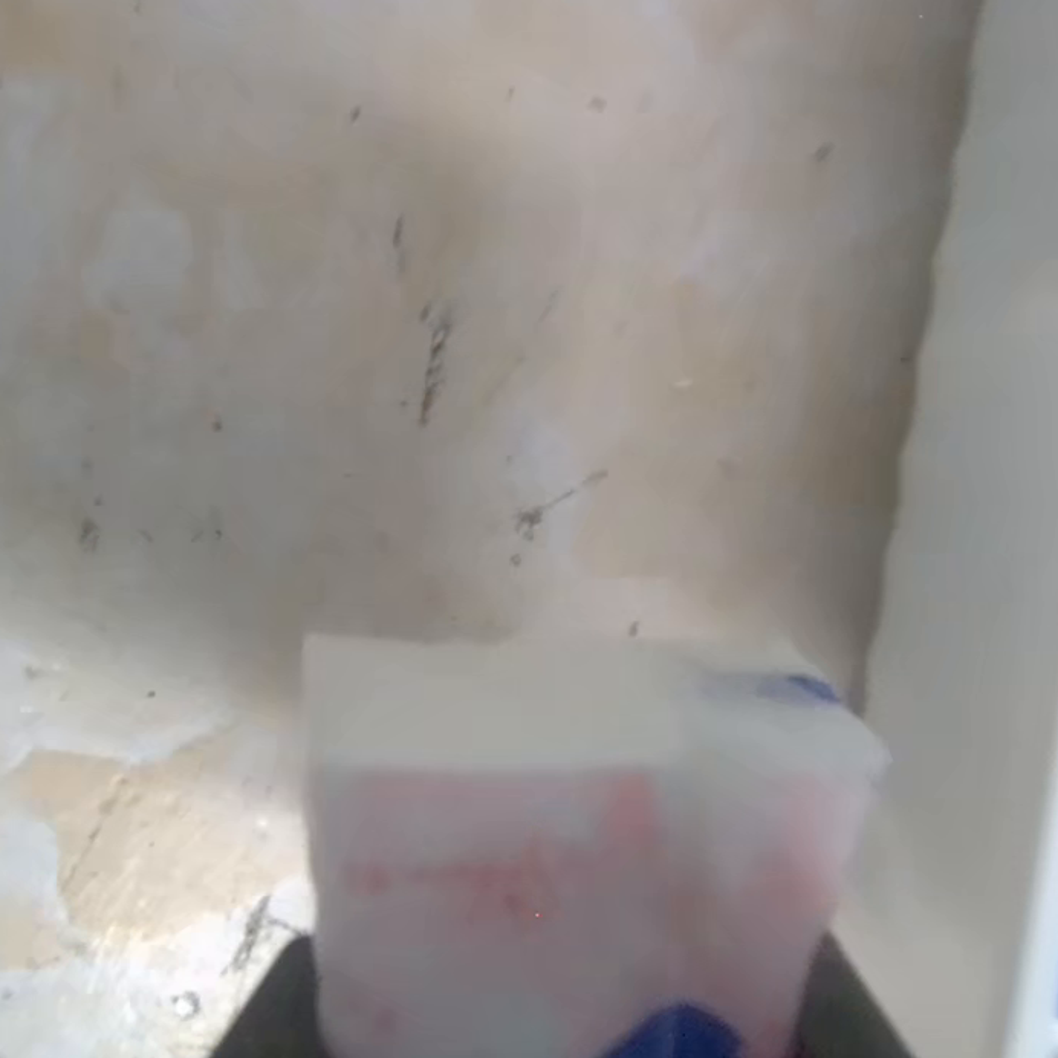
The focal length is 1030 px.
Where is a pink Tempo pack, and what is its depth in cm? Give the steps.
Pixel: (583, 811)
Opposite edges: (320, 974), (806, 974)
Span in pixels = 806 − 320 = 486 px
Actual span ≈ 3.6 cm
Distance = focal length × actual span ÷ span in pixels = 1030 × 3.6 ÷ 486 = 7.6 cm
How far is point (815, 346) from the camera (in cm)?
16.9
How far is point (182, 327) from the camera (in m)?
0.150
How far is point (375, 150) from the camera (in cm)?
15.5
